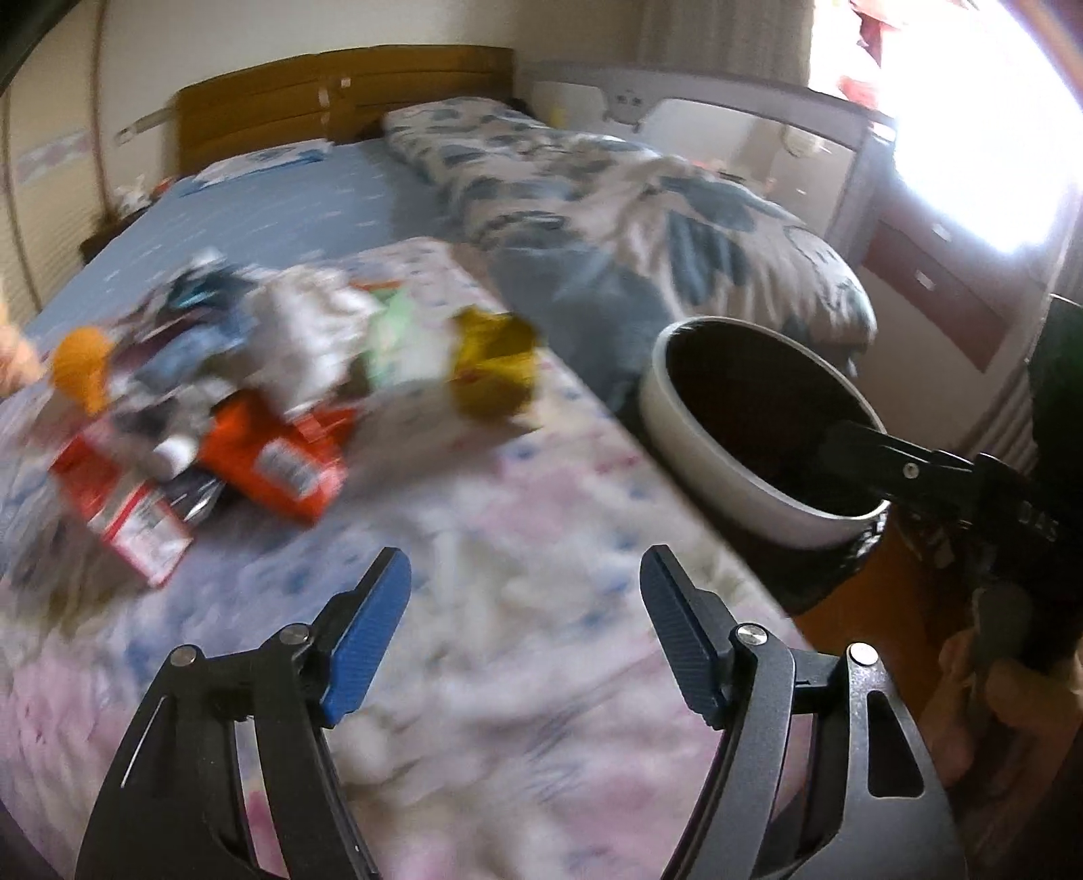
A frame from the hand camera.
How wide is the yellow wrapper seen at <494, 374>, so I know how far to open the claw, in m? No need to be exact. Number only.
0.04
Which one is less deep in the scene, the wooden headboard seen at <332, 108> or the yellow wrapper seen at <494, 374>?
yellow wrapper
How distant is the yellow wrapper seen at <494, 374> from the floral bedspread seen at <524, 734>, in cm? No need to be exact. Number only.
15
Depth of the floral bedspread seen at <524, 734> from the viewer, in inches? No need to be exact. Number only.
5
